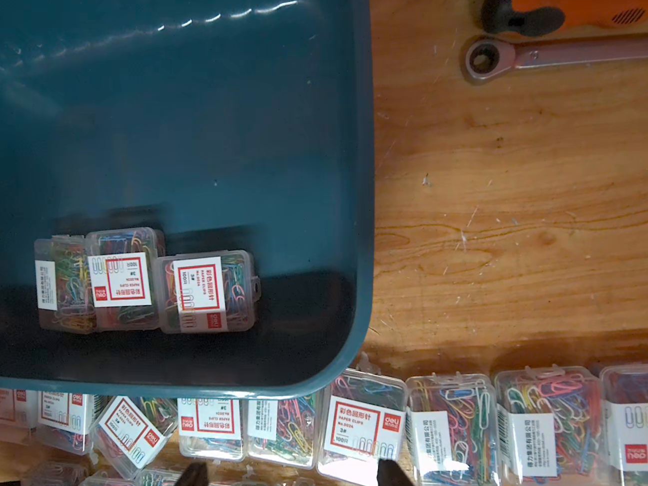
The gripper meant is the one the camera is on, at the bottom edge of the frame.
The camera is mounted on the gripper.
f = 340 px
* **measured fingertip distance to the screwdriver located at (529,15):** 0.25m
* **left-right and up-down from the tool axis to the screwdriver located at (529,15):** 0.13m right, then 0.13m up
